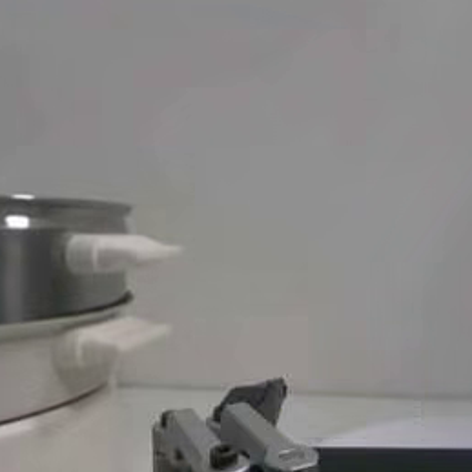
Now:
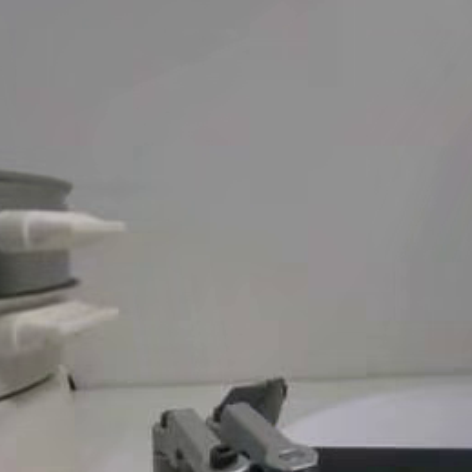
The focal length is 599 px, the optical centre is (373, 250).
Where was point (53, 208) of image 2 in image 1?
[118, 232]
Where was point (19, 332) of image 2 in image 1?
[82, 347]
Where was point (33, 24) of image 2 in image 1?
[99, 41]
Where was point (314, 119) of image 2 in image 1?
[357, 147]
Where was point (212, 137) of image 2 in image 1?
[259, 158]
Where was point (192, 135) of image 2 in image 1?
[240, 155]
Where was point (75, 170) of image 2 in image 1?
[127, 185]
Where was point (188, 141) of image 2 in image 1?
[236, 160]
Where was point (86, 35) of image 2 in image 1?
[148, 54]
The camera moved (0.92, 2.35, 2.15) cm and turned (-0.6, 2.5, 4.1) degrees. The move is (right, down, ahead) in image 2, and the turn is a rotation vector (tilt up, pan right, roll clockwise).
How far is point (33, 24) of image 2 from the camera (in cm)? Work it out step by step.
In image 1: (99, 41)
Lens distortion: small
With the camera's turn undone = (99, 41) rotated by (0.6, -2.5, -4.1) degrees = (51, 51)
Disparity in y = 51 - 24 = 27 px
Pixels from centre = 51 - 250 = -199 px
Depth = (focal length · move down - pixels from centre · move ahead) / disparity = (599 · 2.35 - (-199) · 2.15) / 27 = (1407.65 - (-427.85)) / 27 = 1835.5 / 27 = 68.0 cm
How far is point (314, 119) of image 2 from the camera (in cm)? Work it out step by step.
In image 1: (357, 147)
Lens distortion: small
With the camera's turn undone = (357, 147) rotated by (0.6, -2.5, -4.1) degrees = (323, 143)
Disparity in y = 143 - 119 = 24 px
Pixels from centre = 143 - 250 = -107 px
Depth = (focal length · move down - pixels from centre · move ahead) / disparity = (599 · 2.35 - (-107) · 2.15) / 24 = (1407.65 - (-230.05)) / 24 = 1637.7 / 24 = 68.2 cm
